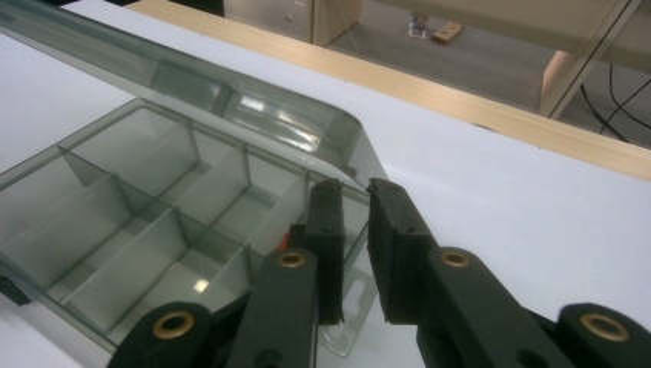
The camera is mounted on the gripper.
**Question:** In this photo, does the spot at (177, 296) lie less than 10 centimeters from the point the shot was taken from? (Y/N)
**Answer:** N

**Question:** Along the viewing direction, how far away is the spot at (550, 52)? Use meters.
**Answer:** 2.114 meters from the camera.

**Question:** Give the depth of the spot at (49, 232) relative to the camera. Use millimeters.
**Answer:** 175 millimeters from the camera.

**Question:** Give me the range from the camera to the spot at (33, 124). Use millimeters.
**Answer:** That's 280 millimeters.

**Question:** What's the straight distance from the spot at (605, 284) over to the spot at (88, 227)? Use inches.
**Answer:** Just about 12.9 inches.

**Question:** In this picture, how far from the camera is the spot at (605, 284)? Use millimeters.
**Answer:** Maybe 219 millimeters.

